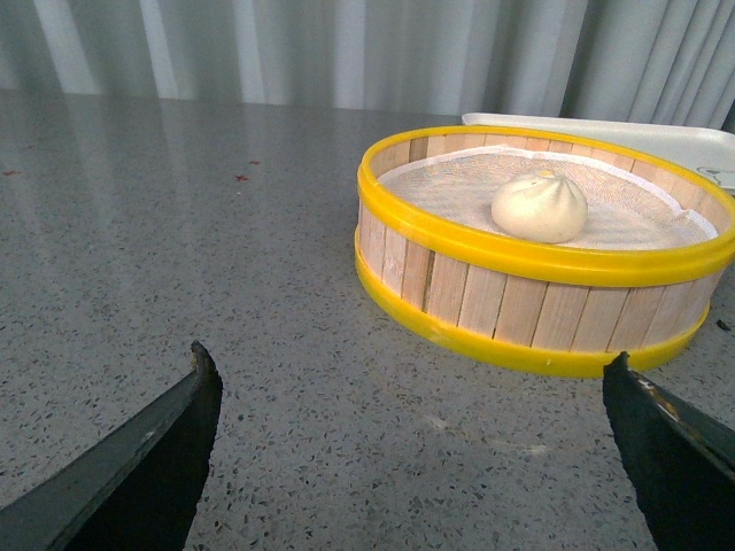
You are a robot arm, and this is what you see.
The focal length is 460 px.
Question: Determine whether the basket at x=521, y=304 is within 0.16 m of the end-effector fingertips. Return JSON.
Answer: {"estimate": true}

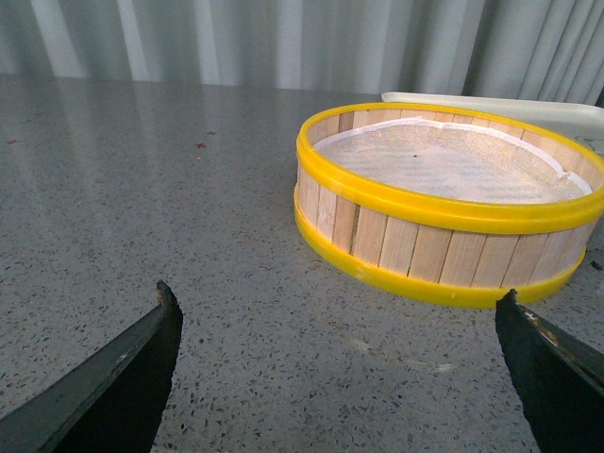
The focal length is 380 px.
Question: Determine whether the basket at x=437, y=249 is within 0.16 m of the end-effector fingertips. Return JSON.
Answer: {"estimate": true}

